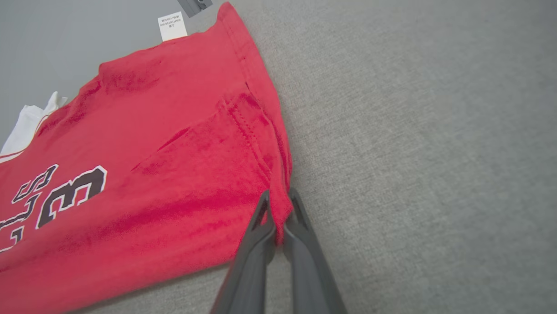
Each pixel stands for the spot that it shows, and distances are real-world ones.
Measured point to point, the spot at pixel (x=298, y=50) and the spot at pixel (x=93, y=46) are 68.1 centimeters apart.
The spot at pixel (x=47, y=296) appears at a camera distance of 12.0 centimeters.
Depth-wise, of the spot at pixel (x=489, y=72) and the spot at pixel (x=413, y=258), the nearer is the spot at pixel (x=413, y=258).
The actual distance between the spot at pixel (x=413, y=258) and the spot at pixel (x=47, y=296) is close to 19.7 centimeters.
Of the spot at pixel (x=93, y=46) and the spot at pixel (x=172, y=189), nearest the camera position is the spot at pixel (x=172, y=189).
